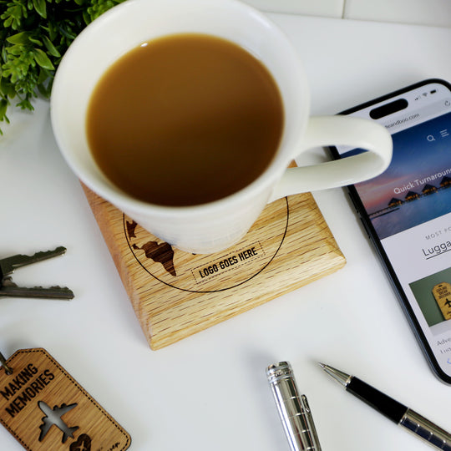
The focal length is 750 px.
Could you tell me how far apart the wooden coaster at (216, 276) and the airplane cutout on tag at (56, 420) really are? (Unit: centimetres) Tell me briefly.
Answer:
Estimated: 9.1 cm.
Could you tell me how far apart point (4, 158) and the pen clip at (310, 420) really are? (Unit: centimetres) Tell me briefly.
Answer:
Estimated: 18.4 cm.
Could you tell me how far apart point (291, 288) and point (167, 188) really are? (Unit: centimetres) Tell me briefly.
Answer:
Estimated: 9.6 cm.
